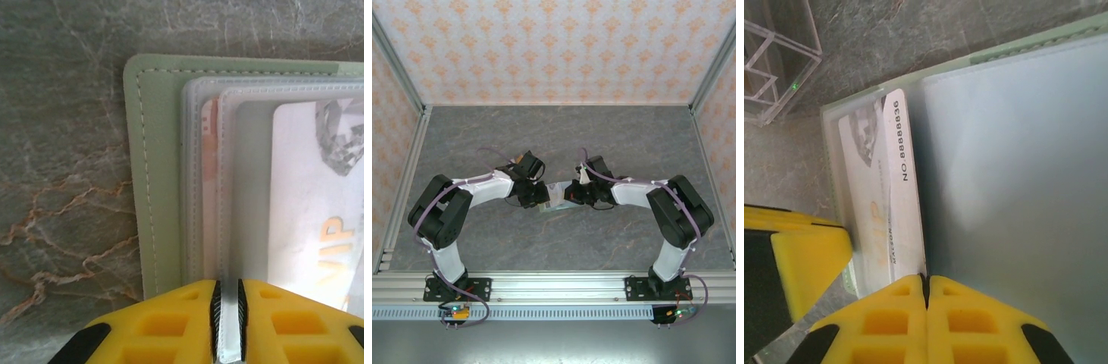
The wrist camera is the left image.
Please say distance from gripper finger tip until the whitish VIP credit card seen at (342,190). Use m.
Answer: 0.048
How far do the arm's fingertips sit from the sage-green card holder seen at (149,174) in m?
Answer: 0.045
